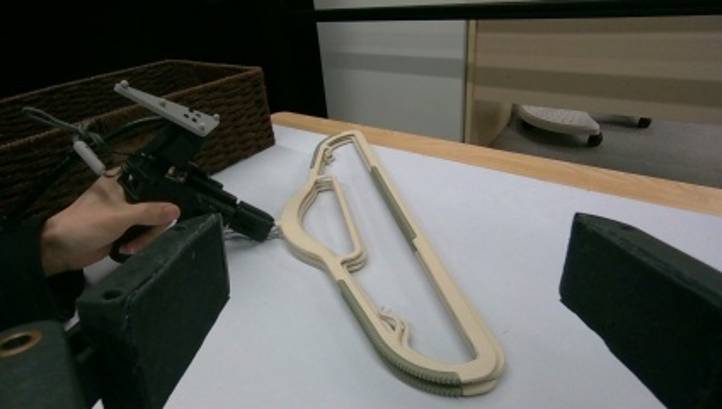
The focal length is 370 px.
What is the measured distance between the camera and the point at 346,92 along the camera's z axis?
5.828 ft

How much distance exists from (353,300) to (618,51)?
1313mm

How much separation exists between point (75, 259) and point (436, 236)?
318 millimetres

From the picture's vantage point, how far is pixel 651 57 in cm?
111.5

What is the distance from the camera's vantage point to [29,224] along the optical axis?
29.2 centimetres

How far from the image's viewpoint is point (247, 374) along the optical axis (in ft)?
0.842

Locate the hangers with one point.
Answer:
(387, 212)

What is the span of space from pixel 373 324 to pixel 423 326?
0.037m

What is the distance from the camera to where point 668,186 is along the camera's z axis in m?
0.414

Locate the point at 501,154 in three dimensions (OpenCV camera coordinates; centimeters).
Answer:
(20.0, -7.1, 52.3)

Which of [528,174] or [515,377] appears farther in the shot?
[528,174]

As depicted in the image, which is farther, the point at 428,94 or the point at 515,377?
the point at 428,94

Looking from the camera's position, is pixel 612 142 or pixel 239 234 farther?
pixel 612 142

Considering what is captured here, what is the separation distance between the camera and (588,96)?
1.271 meters

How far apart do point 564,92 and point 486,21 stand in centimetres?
38.3

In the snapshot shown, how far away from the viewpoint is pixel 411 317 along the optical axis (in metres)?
0.282

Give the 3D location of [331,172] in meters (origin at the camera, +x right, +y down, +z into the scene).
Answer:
(-0.039, -0.041, 0.493)

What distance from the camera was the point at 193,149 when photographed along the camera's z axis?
1.083ft
